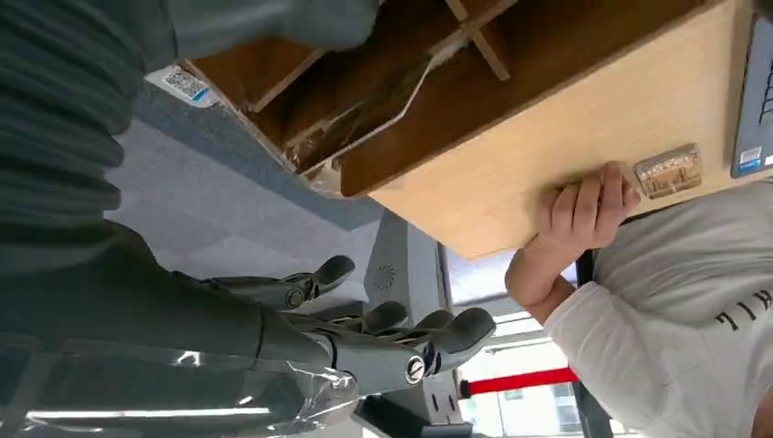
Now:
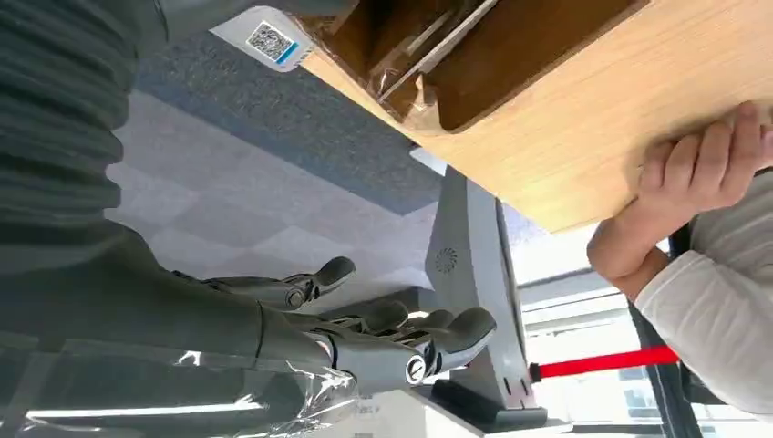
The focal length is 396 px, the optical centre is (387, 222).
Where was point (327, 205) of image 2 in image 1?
[273, 216]
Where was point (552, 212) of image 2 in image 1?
[467, 241]
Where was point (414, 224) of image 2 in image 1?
[358, 240]
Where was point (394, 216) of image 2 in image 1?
[340, 231]
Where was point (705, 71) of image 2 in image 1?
[577, 133]
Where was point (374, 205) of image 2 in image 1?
[320, 219]
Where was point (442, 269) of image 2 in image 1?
[380, 286]
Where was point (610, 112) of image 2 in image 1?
[505, 160]
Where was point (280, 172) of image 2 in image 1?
[224, 181]
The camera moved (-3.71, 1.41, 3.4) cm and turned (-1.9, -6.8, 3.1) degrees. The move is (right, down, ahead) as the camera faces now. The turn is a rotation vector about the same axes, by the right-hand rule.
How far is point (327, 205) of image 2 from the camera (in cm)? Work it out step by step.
Same point in image 1: (273, 216)
Lens distortion: small
Without the rotation = (273, 216) rotated by (1.9, 6.8, -3.1) degrees = (322, 208)
Parallax in x = 322 - 327 = -5 px, too small to triangulate
Depth by eye ≈ 218.5 cm
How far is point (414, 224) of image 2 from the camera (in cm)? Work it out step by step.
Same point in image 1: (358, 240)
Lens distortion: small
Without the rotation = (358, 240) rotated by (1.9, 6.8, -3.1) degrees = (406, 227)
Parallax in x = 406 - 414 = -8 px, too small to triangulate
Depth by eye ≈ 246.8 cm
